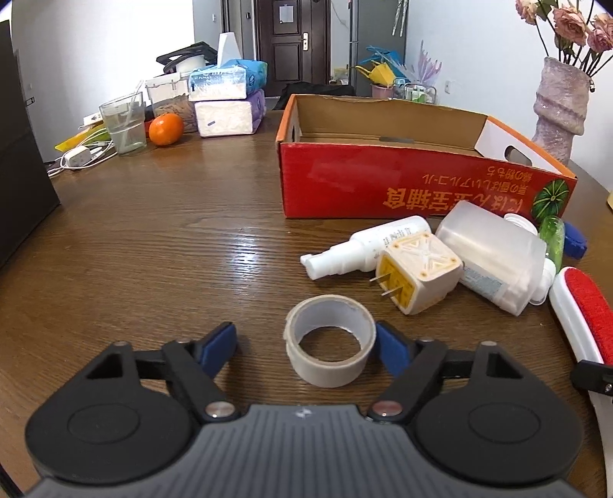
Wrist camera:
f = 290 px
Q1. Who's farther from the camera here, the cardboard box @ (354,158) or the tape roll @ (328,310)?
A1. The cardboard box.

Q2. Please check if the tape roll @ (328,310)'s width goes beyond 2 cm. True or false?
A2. True.

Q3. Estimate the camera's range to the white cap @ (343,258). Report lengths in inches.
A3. Roughly 7.2 in.

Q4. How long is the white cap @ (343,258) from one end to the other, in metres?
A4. Roughly 0.040 m.

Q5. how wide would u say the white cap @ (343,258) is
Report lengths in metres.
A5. Roughly 0.018 m.

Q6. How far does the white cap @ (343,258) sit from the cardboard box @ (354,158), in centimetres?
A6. Roughly 8.1 cm.

